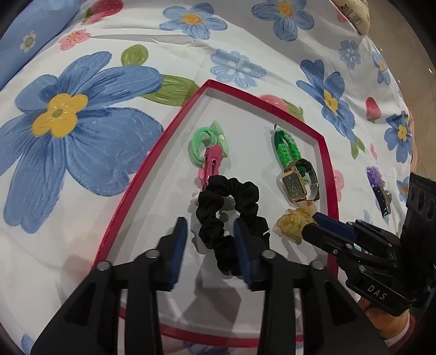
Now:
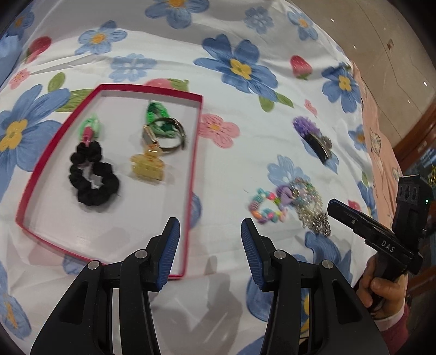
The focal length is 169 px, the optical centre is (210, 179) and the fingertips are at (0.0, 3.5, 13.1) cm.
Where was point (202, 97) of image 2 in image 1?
[323, 139]
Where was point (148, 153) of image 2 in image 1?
[302, 208]
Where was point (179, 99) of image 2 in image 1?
[300, 132]
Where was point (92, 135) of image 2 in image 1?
[220, 159]
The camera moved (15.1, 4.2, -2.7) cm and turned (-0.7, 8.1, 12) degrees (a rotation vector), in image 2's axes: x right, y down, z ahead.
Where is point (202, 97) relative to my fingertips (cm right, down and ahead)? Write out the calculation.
Same point in image 1: (323, 139)
Lens distortion: too large to triangulate
Depth by eye: about 28.0 cm
Right of the camera: about -1.4 cm
Down from the camera: about -14.8 cm
Offset = (right, down, depth) - fingertips = (-1.4, -14.8, 28.0) - (0.0, 3.5, 13.1) = (-1.4, -18.3, 14.9) cm
Would closing now pinch that exact spot? no
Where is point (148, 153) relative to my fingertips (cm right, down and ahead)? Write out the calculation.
Same point in image 1: (302, 208)
Lens distortion: too large to triangulate
Depth by eye: about 19.1 cm
Right of the camera: about -7.3 cm
Down from the camera: about -3.2 cm
Offset = (right, down, depth) - fingertips = (-7.3, -3.2, 19.1) - (0.0, 3.5, 13.1) = (-7.3, -6.7, 6.0) cm
Would closing now pinch that exact spot? no
